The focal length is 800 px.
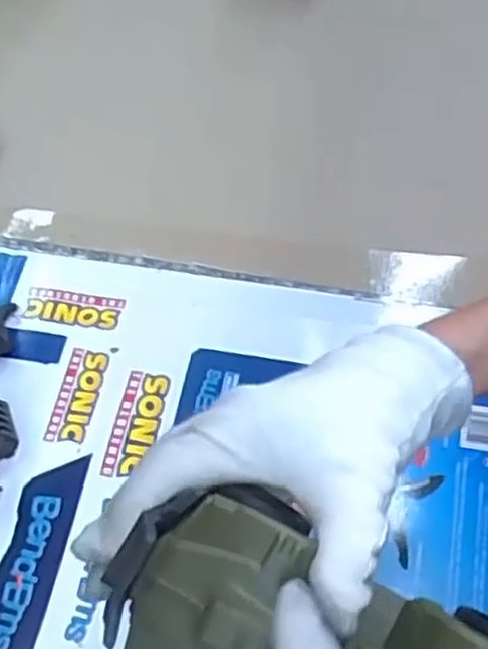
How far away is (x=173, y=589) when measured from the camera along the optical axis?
29.0 centimetres

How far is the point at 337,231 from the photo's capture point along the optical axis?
145.8 cm

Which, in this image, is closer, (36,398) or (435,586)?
(435,586)

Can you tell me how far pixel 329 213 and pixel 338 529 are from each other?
117.8cm

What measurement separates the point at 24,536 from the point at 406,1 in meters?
0.928

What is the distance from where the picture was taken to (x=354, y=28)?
1.179 m

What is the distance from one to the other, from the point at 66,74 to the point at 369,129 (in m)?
0.478

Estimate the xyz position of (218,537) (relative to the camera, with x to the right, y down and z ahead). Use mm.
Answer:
(-9, 79, 291)

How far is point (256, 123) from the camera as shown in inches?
51.22

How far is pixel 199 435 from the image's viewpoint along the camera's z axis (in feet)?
1.061

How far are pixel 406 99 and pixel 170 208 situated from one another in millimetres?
435

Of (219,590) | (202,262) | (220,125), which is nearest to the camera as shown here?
(219,590)

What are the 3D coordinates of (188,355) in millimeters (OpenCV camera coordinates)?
(-42, 24, 611)

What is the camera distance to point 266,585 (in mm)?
282

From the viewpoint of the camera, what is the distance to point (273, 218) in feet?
4.712

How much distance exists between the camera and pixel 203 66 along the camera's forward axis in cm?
122.4

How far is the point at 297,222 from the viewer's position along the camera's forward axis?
4.729 feet

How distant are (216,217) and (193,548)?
117.4 cm

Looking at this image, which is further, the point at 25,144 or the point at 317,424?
the point at 25,144

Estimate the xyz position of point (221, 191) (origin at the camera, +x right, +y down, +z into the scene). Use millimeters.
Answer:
(-38, -228, 1399)

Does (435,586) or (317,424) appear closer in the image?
(317,424)

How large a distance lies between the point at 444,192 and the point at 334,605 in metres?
1.220

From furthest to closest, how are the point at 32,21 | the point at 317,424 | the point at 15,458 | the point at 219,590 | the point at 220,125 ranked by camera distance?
the point at 220,125 > the point at 32,21 > the point at 15,458 > the point at 317,424 > the point at 219,590
